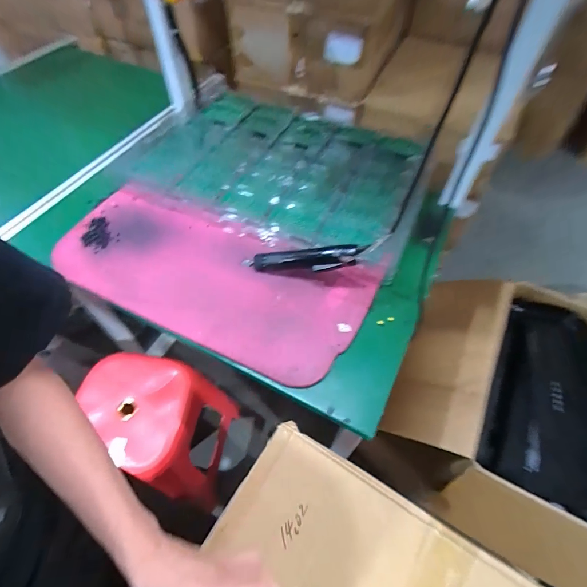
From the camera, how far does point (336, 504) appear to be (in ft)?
1.555

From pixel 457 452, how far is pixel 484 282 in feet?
1.562

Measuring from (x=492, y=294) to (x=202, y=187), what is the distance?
2.567 feet

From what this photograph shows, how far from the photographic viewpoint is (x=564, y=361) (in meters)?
0.870

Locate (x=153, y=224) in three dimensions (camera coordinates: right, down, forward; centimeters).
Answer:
(-29.9, -14.7, 75.5)

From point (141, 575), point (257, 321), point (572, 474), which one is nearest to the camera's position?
point (141, 575)

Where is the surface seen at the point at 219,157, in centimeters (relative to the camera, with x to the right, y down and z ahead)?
(-17.9, -33.3, 86.3)

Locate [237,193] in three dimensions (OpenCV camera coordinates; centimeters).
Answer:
(-12.3, -21.8, 77.2)

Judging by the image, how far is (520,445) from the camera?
82.4 centimetres

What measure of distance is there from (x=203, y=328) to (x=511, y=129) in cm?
117.2

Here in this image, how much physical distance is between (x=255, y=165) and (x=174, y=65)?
40.7 cm

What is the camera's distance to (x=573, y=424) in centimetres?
80.0

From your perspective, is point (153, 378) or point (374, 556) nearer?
point (374, 556)

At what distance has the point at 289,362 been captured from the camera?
1.915ft

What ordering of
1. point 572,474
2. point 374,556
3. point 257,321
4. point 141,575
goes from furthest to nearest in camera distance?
point 572,474, point 257,321, point 374,556, point 141,575

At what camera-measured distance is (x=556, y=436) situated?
810 millimetres

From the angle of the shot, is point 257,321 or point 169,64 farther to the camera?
point 169,64

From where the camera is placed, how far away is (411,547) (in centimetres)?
44.4

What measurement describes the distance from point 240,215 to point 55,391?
484mm

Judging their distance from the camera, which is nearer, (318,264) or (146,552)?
(146,552)

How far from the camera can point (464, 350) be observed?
2.880 feet

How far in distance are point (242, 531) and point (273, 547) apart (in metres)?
0.044

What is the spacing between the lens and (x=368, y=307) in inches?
25.17
